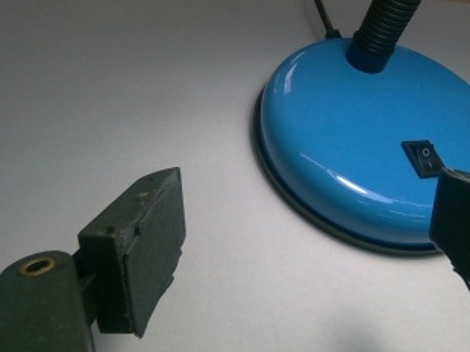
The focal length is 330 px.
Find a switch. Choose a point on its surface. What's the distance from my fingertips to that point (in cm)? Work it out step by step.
Where the fingertips would meet: pixel (303, 188), depth: about 11.2 cm
Switch: pixel (423, 158), depth: about 15.4 cm
Forward = object depth - fingertip depth = 15.4 - 11.2 = 4.2 cm
Right of the fingertips: about 6.0 cm
Down from the fingertips: about -1.3 cm
Distance = sqrt(forward^2 + right^2 + down^2) = sqrt(4.2^2 + 6.0^2 + (-1.3)^2) = 7.4 cm
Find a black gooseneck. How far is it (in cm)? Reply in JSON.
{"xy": [382, 28], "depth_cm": 16.8}
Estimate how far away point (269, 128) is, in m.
0.161
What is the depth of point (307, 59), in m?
0.187
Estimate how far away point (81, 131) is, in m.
0.164
